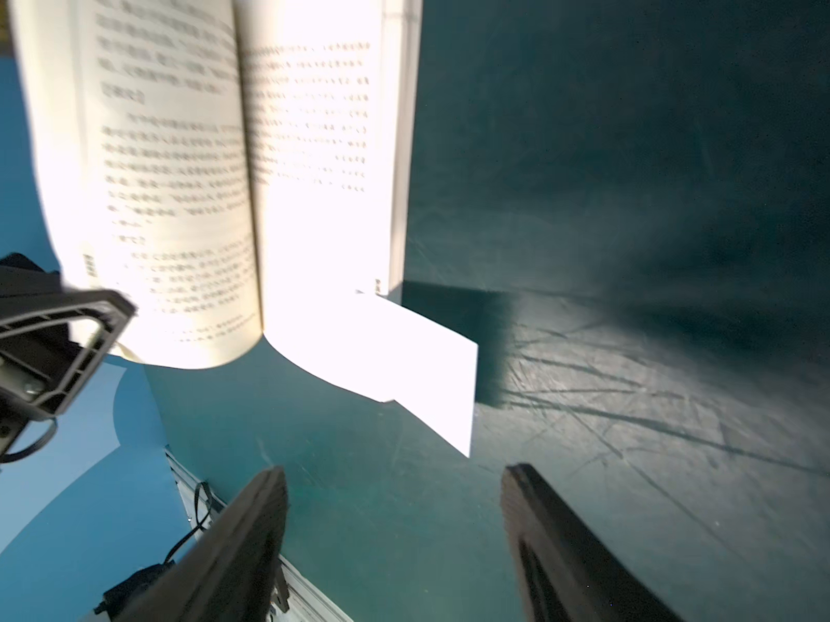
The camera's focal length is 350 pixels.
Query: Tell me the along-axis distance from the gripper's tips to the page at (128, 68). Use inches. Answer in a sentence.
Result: The forward distance from the fingertips along the gripper's axis to the page at (128, 68) is 4.0 inches.
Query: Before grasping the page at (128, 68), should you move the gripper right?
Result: no
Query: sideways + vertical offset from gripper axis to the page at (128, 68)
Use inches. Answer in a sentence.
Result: To center the page at (128, 68) on the tool axis, the gripper moves 4.3 inches left and 4.1 inches up.
